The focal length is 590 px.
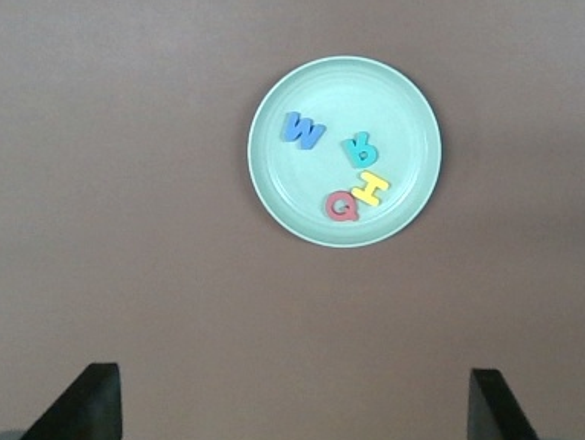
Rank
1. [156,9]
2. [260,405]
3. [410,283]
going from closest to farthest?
[156,9] → [410,283] → [260,405]

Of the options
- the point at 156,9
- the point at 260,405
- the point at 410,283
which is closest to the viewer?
the point at 156,9

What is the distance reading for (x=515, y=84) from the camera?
598mm

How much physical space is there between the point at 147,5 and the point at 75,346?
1.294ft

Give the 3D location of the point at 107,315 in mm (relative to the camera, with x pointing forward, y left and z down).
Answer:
(701, 210, 108)

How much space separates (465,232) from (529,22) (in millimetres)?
233

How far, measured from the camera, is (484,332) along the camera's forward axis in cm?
66.9

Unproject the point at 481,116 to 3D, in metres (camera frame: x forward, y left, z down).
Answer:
(0.609, -0.201, -0.109)

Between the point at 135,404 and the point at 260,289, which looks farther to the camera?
the point at 135,404

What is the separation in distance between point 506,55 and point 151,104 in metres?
0.38

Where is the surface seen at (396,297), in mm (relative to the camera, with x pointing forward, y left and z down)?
(667, -117, 86)

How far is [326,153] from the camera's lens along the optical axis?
24.74 inches

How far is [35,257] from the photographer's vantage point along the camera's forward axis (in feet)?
2.26

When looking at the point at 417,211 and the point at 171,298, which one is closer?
the point at 417,211

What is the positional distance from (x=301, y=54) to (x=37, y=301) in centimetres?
41.1

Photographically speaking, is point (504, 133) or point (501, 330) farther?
point (501, 330)

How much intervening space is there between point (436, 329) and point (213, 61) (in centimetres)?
38.4

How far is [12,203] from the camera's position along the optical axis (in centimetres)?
67.6

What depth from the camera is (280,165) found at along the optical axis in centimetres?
63.5

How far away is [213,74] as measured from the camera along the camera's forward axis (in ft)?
2.04

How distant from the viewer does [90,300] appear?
27.45 inches

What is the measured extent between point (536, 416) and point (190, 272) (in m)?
0.43

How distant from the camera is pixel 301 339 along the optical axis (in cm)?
68.9
